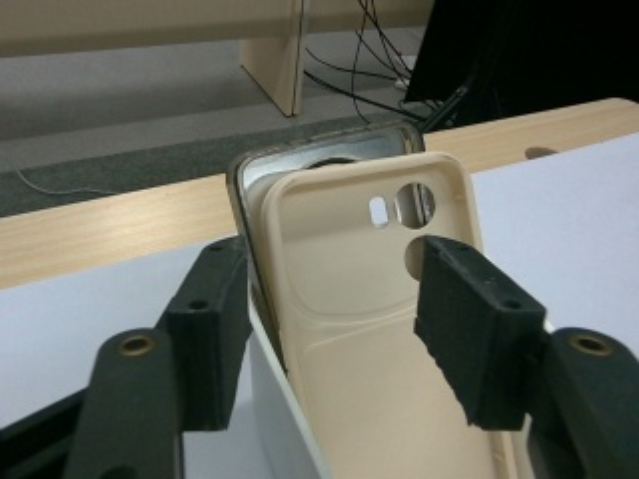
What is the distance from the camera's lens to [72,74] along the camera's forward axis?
1869mm

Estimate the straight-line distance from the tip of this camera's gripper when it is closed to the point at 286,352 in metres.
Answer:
0.046

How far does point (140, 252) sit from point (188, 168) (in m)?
1.209

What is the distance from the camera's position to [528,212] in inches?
14.37

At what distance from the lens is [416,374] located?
0.541 feet

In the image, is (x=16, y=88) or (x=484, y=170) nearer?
(x=484, y=170)

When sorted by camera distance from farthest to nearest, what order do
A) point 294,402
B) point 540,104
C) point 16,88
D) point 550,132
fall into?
point 16,88
point 540,104
point 550,132
point 294,402

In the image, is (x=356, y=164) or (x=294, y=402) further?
(x=356, y=164)

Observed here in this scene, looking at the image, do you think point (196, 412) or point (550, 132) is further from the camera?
point (550, 132)

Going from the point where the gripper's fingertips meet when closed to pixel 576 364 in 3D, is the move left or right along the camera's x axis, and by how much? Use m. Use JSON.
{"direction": "right", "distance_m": 0.031}

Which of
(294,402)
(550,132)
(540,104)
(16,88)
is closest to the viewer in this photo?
(294,402)

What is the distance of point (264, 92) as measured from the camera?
6.190 ft

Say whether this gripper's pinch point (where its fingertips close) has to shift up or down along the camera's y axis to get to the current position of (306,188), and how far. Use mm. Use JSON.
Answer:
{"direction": "up", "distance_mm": 25}

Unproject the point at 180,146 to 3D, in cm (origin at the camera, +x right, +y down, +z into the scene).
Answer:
(-50.0, -33.4, 153.6)

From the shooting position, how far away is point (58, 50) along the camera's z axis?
1.268 metres

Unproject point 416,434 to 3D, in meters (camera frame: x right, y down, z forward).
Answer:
(0.036, 0.073, 0.164)

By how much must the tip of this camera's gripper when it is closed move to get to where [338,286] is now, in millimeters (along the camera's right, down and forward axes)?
(2, 9, 42)

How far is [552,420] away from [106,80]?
216.2 centimetres

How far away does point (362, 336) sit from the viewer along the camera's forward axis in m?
0.159

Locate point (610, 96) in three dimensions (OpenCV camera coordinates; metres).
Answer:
(0.735, -0.362, 1.126)

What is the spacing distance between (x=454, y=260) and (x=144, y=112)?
1827mm

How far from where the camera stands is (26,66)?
1.889 metres

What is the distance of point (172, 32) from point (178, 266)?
1.333m

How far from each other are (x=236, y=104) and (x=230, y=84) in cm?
18.4

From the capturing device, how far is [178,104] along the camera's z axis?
175.3 centimetres

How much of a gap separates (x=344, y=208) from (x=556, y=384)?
102 mm

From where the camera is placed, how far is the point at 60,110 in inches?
64.75
